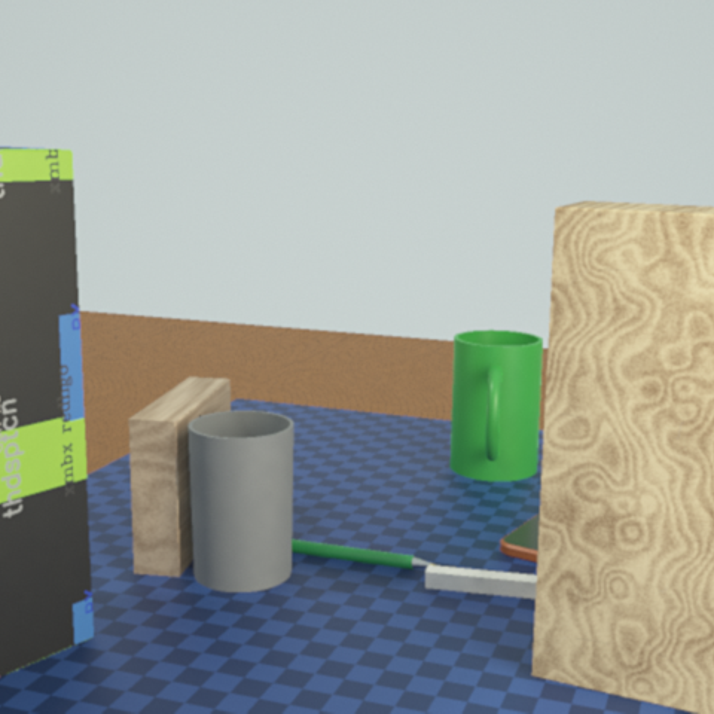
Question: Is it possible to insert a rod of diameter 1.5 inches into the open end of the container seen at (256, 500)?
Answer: Yes

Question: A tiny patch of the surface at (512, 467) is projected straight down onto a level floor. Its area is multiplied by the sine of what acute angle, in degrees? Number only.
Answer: 0

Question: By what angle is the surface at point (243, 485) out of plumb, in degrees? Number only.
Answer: 1

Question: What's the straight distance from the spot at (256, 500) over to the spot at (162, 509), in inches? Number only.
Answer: 2.5

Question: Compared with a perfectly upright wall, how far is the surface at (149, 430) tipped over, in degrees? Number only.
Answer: 0

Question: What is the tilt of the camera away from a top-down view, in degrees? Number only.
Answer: 78

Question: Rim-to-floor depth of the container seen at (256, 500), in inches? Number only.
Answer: 3.4

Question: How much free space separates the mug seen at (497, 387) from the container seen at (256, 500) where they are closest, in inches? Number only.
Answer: 7.3

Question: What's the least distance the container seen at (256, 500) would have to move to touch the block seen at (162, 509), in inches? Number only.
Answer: 0.2

